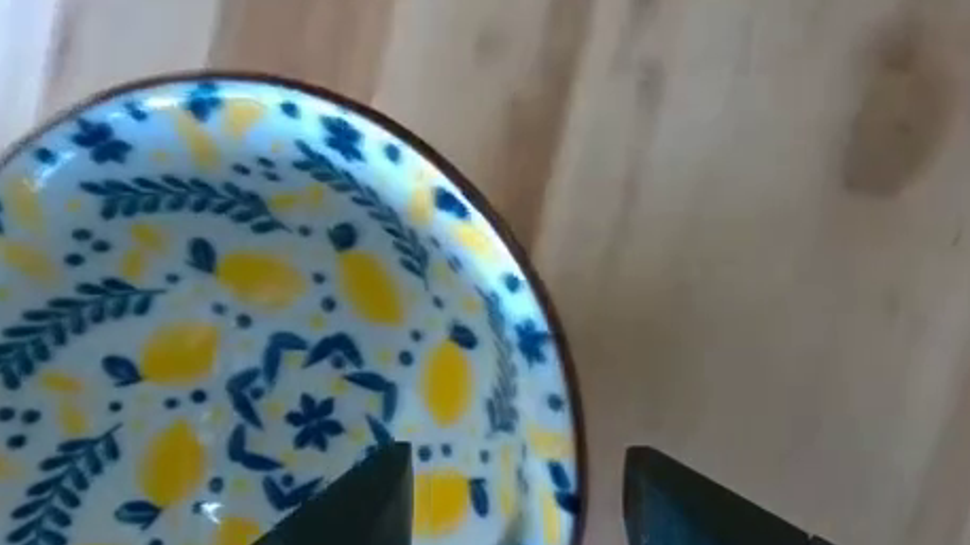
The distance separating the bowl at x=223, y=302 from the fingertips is 3.2 in.
